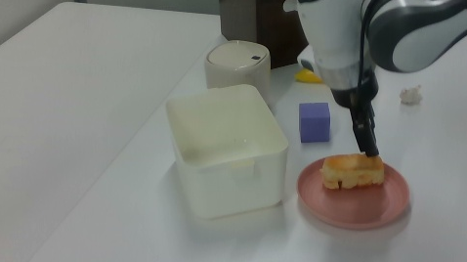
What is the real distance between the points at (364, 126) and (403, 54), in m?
0.21
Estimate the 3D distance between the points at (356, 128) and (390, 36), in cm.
22.5
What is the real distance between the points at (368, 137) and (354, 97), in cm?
7.4
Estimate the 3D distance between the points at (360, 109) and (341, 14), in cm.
20.0
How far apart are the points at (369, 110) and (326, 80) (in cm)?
10.9
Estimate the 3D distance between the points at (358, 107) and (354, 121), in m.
0.04
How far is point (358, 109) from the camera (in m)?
0.98
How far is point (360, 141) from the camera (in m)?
0.99
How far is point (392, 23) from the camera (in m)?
0.77
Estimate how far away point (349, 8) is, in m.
0.84
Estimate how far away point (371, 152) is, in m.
1.03
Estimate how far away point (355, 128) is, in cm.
97.2
